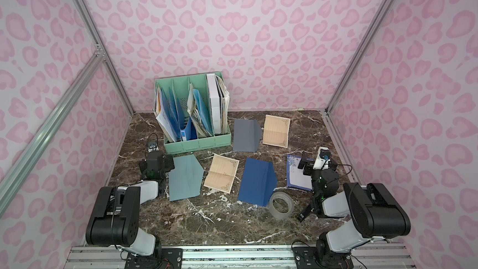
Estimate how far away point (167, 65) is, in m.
1.04
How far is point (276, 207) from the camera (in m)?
0.88
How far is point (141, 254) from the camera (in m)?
0.61
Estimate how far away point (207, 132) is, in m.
1.01
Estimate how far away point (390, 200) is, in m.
0.49
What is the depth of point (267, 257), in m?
0.76
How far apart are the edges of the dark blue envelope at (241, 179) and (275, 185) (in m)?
0.15
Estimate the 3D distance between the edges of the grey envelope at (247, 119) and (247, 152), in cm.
20.7
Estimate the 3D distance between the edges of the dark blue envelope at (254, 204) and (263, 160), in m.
0.22
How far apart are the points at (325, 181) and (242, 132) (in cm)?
51.9
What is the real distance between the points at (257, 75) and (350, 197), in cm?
75.1
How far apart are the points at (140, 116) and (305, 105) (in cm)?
98.9
